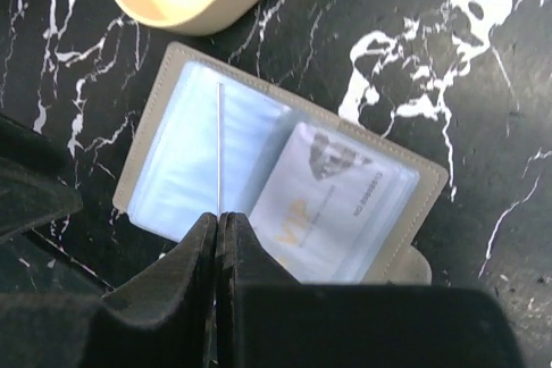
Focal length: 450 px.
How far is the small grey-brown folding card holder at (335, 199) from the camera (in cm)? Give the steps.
Real size: about 15.6 cm
Opposite edges: (139, 127), (413, 237)
Size in the image = sqrt((413 - 139)^2 + (237 - 127)^2) = 295 px
Distance = focal length * real size / size in the image = 450 * 15.6 / 295 = 23.8 cm
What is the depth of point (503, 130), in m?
0.203
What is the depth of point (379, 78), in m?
0.222
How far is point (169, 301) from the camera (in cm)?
7.4
